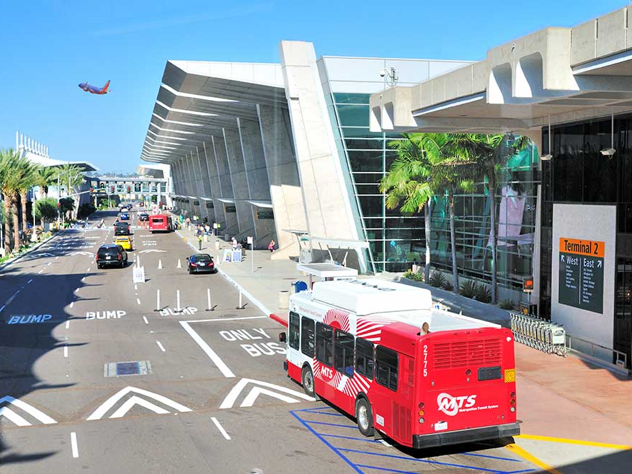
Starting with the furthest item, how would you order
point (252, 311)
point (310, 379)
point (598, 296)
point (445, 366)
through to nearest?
1. point (252, 311)
2. point (598, 296)
3. point (310, 379)
4. point (445, 366)

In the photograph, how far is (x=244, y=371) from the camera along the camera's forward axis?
20.0m

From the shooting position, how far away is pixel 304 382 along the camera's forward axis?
1744 cm

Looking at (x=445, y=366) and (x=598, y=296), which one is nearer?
(x=445, y=366)

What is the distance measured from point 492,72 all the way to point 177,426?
11128 mm

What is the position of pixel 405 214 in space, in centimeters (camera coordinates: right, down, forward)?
(567, -143, 4471)

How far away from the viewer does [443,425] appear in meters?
12.5

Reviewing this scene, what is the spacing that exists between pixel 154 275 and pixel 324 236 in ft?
38.3

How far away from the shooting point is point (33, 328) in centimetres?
2765

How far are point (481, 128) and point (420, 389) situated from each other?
1373cm

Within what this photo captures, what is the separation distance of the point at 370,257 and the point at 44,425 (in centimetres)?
3101

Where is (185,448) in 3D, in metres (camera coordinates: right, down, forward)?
(-2.47, 4.01, 13.30)

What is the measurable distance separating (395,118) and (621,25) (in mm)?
9278

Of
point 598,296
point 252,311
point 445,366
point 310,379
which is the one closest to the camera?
point 445,366

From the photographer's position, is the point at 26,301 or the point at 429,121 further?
the point at 26,301

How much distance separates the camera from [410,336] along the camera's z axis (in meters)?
12.6

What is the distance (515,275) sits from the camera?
106 feet

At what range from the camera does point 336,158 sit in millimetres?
44536

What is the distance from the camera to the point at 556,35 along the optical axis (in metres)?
14.8

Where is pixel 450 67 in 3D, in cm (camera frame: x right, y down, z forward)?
(869, -1091, 4531)

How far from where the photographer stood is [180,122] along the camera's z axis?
7045 cm

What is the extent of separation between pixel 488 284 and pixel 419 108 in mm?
15415

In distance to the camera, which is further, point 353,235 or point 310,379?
point 353,235
